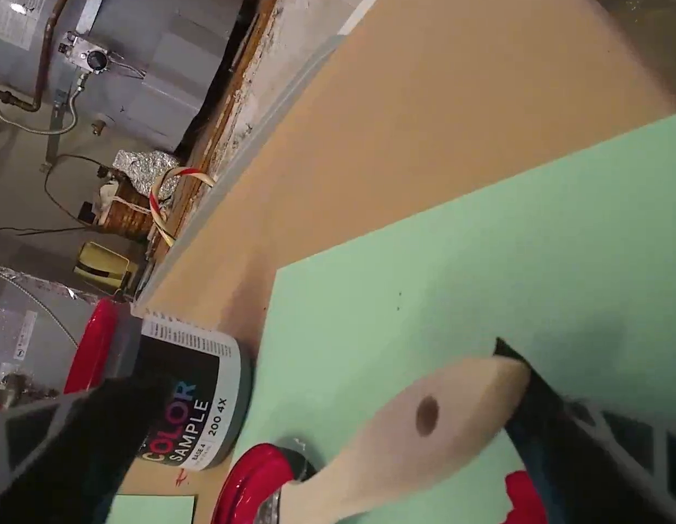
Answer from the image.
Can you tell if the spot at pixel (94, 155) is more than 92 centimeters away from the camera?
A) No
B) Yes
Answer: B)
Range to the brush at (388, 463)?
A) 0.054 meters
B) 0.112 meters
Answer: B)
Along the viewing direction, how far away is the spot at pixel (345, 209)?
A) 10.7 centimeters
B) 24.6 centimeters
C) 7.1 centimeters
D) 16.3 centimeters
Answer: B)
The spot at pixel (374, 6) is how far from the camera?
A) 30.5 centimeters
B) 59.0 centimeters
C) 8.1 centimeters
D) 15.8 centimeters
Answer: A)
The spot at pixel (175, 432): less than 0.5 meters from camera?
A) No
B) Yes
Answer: B)
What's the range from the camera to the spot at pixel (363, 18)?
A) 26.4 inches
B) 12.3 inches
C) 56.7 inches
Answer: B)
